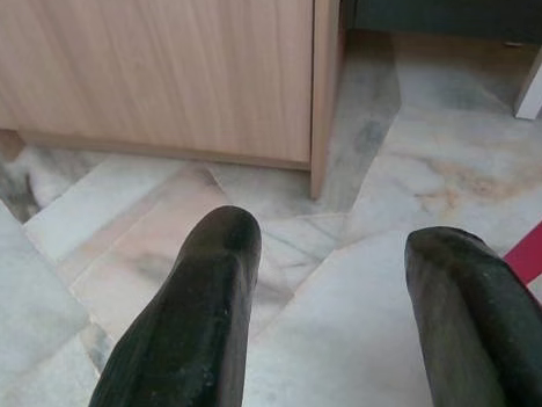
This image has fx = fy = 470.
Depth-wise, the spot at pixel [27, 229] exceeds the spot at pixel [424, 277] by 69 cm.
Depth-wise, the spot at pixel [334, 160] exceeds the spot at pixel [327, 280] by 14 cm.
The spot at pixel [240, 181] has a depth from the camera of 82 cm.
The distance from the camera to the spot at pixel [14, 218] is 79 cm.
The depth of the spot at pixel [44, 191] is 82 cm.
distance from the spot at pixel [334, 160] to the spot at pixel [27, 229] is roughly 52 cm
